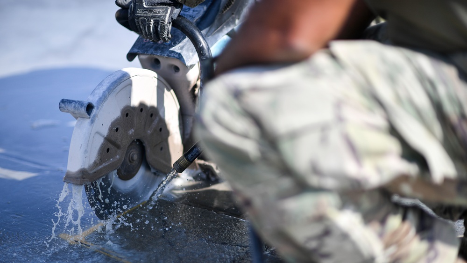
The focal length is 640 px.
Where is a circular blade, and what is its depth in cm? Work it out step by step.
Location: (121, 192)
Edges: (89, 203), (163, 176)
Size in pixels = √((163 - 89)² + (203 - 176)²) = 79 px
True size ≈ 21.0 cm
Depth = focal length · true size / size in pixels = 640 · 21.0 / 79 = 170.1 cm
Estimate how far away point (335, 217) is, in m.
1.043
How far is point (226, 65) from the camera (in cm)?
111.5
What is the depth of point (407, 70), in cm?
107.6
